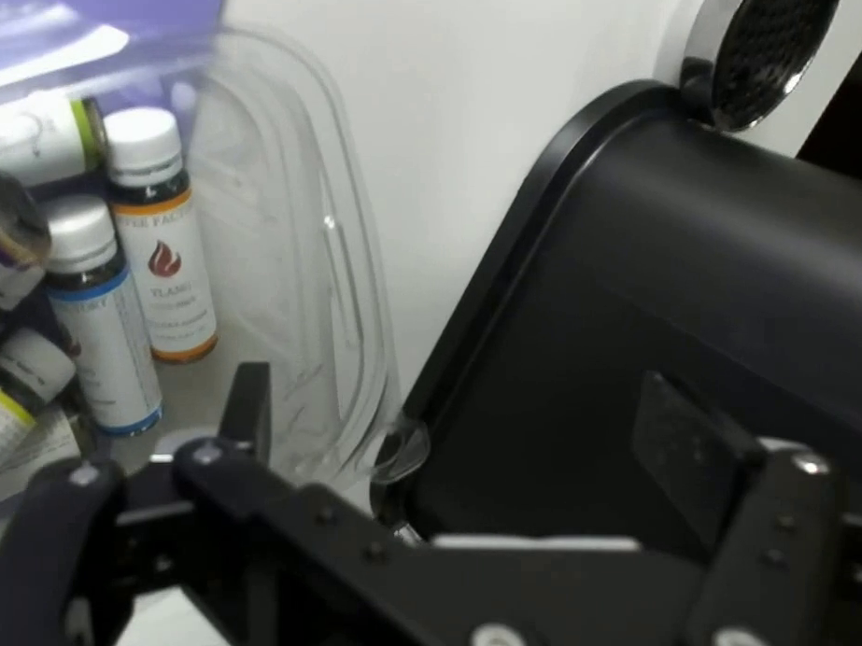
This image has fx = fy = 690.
(1) Does the lid at 142,126 have a width larger than 5cm?
Solution: no
(2) what is distance of the container at 241,84 to the camera
Answer in a sentence.
Solution: The depth is 21.3cm.
(3) Tell me the distance from the viewpoint to the lid at 142,126. Tell me briefly.
Solution: About 18.0cm from the camera.
